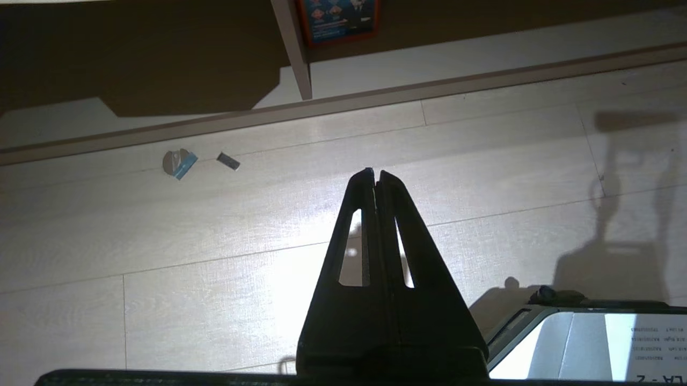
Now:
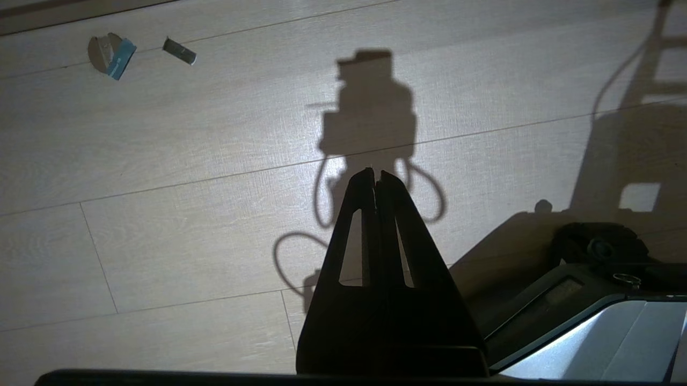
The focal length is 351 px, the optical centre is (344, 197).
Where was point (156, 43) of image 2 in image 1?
[213, 155]
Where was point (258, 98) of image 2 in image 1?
[282, 194]
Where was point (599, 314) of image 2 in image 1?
[541, 324]
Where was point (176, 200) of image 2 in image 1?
[204, 274]
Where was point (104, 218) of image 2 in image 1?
[140, 288]
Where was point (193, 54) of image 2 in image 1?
[238, 163]
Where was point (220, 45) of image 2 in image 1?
[258, 158]
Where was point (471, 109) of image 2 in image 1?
[442, 204]
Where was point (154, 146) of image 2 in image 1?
[196, 229]
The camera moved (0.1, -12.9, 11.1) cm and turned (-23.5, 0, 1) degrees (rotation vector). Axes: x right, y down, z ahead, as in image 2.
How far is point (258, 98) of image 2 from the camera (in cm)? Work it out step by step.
Match in image 1: (282, 194)
Lens distortion: small
Corrected for the turn = (282, 194) rotated by (23.5, 0, -1) degrees = (275, 42)
Shift in y = 42 − 98 = -56 px
Pixels from centre = 42 − 197 = -155 px
Depth = (focal length × move down − pixels from centre × move ahead) / shift = (351 × (-12.9) − (-155) × 11.1) / (-56) = (-4527.9 − (-1720.5)) / (-56) = -2807.4 / (-56) = 50.1 cm
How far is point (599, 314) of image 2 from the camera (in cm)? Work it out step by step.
Match in image 1: (541, 324)
Lens distortion: small
Corrected for the turn = (541, 324) rotated by (23.5, 0, -1) degrees = (531, 172)
Shift in y = 172 − 314 = -142 px
Pixels from centre = 172 − 197 = -25 px
Depth = (focal length × move down − pixels from centre × move ahead) / shift = (351 × (-12.9) − (-25) × 11.1) / (-142) = (-4527.9 − (-277.5)) / (-142) = -4250.4 / (-142) = 29.9 cm
